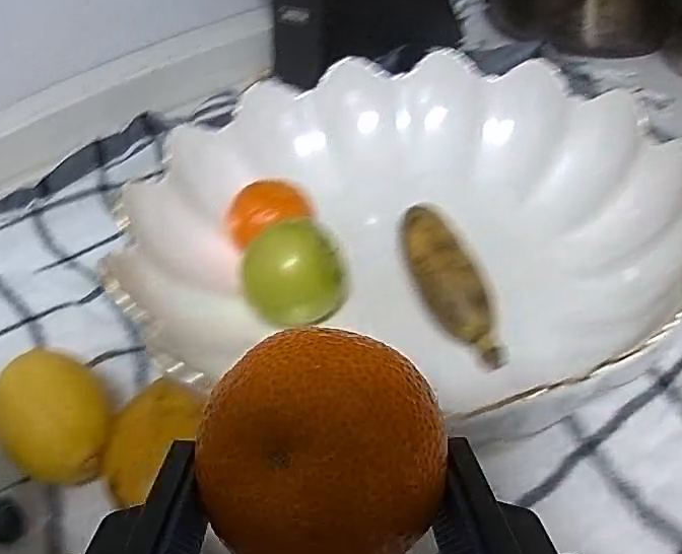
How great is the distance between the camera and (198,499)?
10.4 cm

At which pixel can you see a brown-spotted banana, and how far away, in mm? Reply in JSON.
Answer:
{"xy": [452, 283], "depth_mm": 274}

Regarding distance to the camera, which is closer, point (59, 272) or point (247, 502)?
point (247, 502)

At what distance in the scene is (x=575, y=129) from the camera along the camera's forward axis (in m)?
0.340

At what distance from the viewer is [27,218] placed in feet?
1.383

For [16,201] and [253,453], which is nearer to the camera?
[253,453]

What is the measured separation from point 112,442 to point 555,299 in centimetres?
21.2

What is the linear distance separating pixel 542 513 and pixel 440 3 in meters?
0.468

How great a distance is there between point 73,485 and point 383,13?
0.437 meters

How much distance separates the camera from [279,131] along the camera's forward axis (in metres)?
0.377

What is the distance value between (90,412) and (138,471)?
3.8 centimetres

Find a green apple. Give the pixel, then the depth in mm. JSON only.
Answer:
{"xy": [294, 270], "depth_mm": 273}

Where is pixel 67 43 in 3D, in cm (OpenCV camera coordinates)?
(-23.6, -20.5, 48.1)

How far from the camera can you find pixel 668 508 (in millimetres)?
205

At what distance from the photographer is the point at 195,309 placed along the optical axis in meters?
0.293

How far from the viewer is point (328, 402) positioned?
101mm

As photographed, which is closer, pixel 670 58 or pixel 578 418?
pixel 578 418

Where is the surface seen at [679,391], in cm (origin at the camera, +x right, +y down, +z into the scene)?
(15.0, 5.0, 24.5)

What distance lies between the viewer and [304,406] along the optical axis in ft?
0.329
